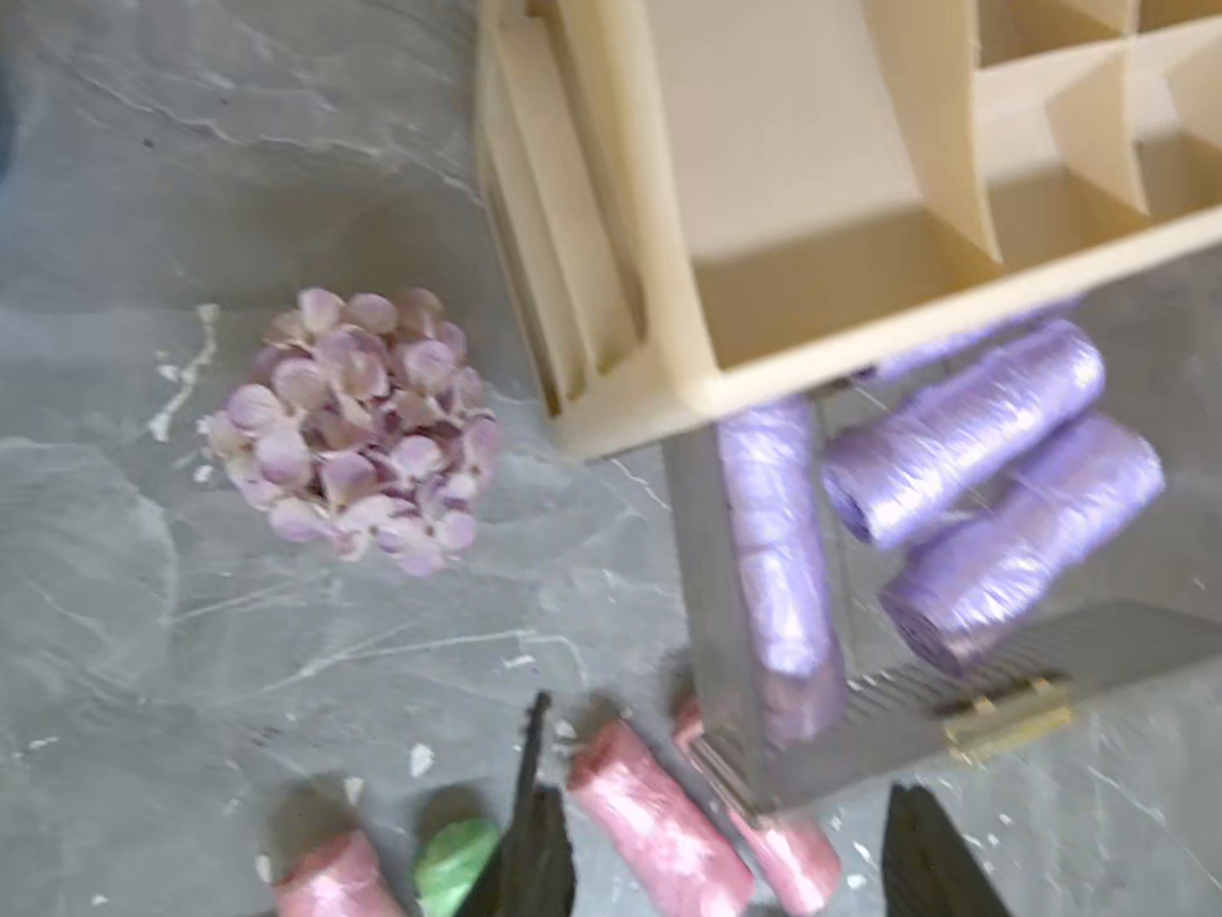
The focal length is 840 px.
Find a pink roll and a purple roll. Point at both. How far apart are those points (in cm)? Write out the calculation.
Pink roll: pixel (674, 847), depth ≈ 38.2 cm
Purple roll: pixel (980, 573), depth ≈ 27.0 cm
Difference across the image ≈ 17.8 cm
Depth difference = 38.2 - 27.0 = 11.2 cm
Distance = √(difference across the image² + depth difference²) = √(17.8² + 11.2²) = 21.0 cm
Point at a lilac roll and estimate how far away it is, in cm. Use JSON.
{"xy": [765, 437], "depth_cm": 24.7}
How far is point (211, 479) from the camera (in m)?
0.376
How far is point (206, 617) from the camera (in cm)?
36.7
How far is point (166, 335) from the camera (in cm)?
37.8
